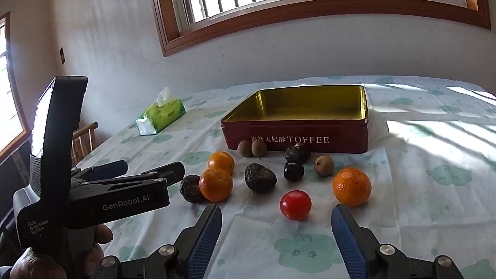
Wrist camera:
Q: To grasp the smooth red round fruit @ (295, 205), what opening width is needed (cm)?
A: 3.1cm.
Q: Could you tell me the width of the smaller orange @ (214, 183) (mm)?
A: 41mm.
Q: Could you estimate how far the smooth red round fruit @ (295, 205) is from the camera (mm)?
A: 198mm.
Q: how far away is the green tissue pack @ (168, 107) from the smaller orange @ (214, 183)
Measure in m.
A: 0.432m.
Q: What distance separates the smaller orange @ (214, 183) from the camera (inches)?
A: 9.4in.
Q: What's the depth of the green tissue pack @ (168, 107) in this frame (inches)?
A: 21.8in.
